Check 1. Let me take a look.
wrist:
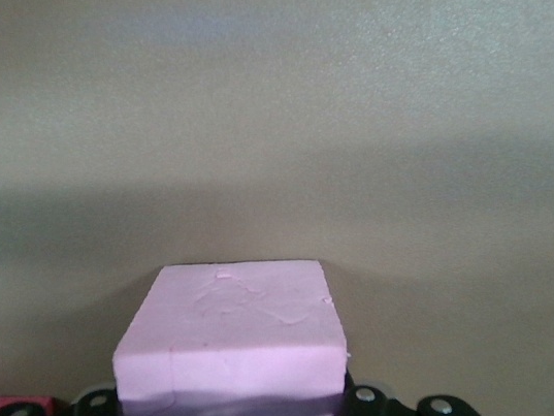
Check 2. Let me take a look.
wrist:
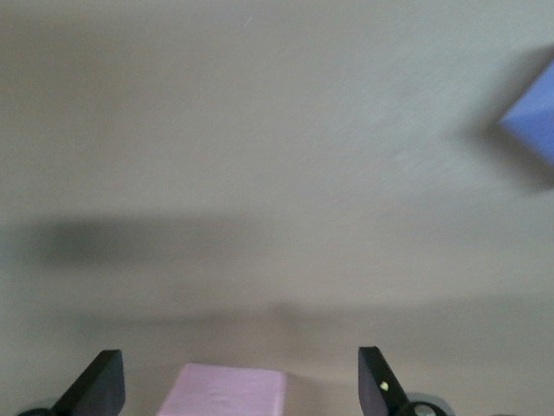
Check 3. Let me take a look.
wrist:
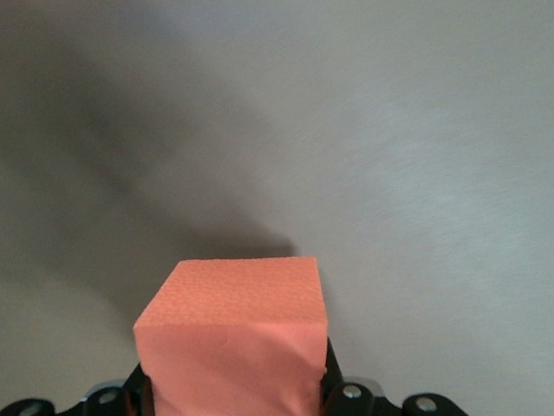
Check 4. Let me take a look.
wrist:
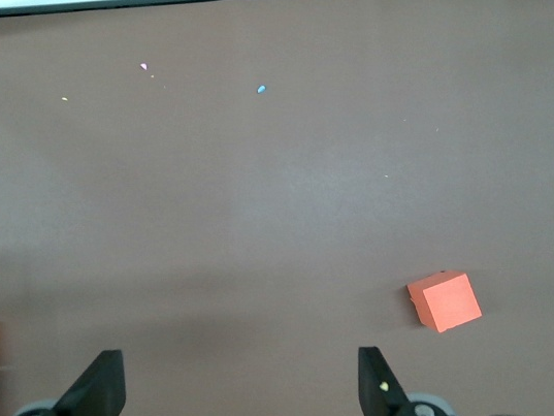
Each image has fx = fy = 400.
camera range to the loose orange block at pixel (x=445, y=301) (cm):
52
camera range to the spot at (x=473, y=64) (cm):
59
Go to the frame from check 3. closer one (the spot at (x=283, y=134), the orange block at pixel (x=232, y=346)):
orange block at pixel (x=232, y=346)
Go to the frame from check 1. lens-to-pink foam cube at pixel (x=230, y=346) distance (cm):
10
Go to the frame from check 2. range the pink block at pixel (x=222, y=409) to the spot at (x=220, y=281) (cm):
7
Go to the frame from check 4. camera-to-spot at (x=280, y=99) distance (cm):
58
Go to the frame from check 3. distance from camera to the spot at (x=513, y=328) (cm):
20
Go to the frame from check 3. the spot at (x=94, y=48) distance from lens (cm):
18
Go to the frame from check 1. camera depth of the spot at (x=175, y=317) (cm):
12
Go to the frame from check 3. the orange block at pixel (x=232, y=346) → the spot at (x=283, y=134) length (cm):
10
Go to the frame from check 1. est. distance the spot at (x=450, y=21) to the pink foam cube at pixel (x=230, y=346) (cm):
14
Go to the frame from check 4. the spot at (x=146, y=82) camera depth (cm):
58
